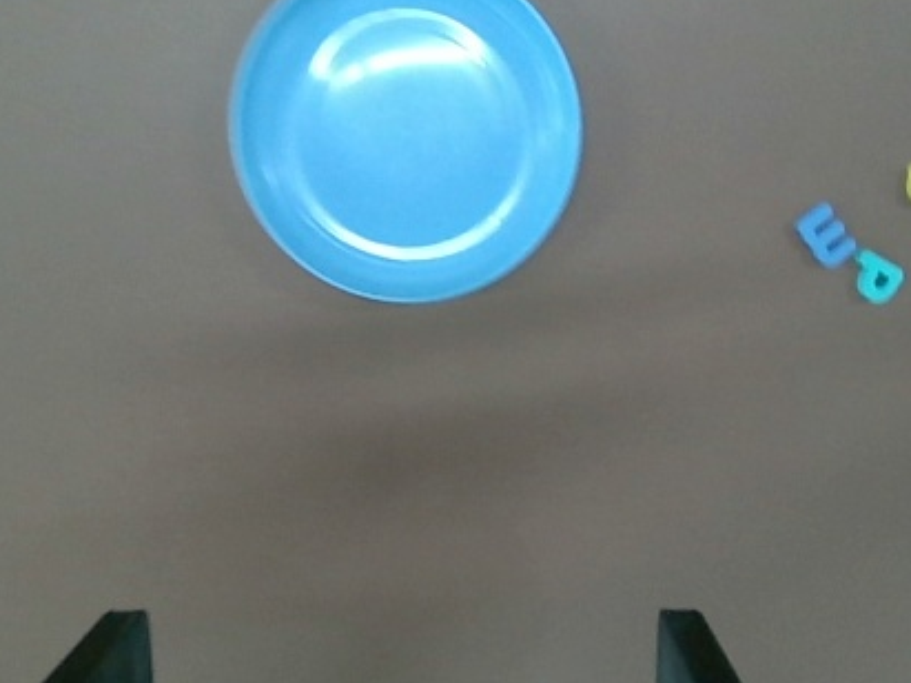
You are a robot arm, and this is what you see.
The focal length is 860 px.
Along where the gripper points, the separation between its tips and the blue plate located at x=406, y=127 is 14 inches.
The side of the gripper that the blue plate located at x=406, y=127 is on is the left.
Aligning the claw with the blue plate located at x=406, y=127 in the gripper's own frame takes 1 inch left and 5 inches up.
